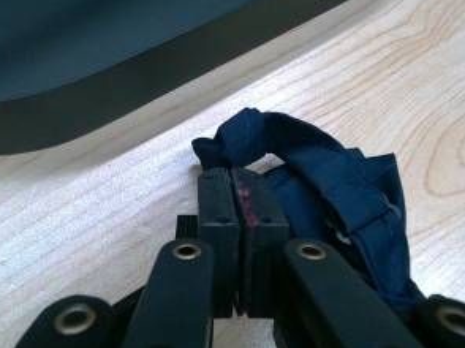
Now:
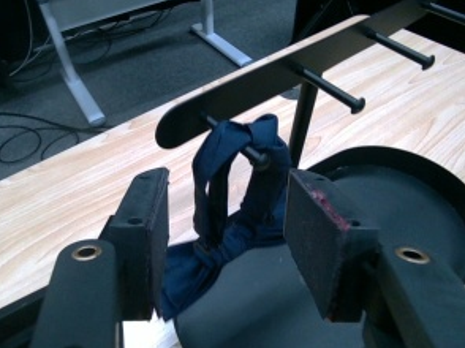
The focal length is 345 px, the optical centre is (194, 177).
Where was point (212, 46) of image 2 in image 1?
out of view
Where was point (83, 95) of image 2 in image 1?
out of view
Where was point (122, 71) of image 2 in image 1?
out of view
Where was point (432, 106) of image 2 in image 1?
out of view
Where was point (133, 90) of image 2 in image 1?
out of view
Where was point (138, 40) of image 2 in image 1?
out of view
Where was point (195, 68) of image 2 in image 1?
out of view
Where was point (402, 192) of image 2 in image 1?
out of view
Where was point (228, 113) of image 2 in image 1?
out of view
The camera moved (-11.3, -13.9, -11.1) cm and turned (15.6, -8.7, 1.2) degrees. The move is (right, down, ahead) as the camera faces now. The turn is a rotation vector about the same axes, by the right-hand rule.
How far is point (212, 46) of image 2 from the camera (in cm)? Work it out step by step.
Match in image 1: out of view, so can't triangulate
Depth by eye ~ 177.8 cm
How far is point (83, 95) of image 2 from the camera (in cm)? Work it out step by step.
Match in image 1: out of view, so can't triangulate
Depth by eye ~ 151.4 cm
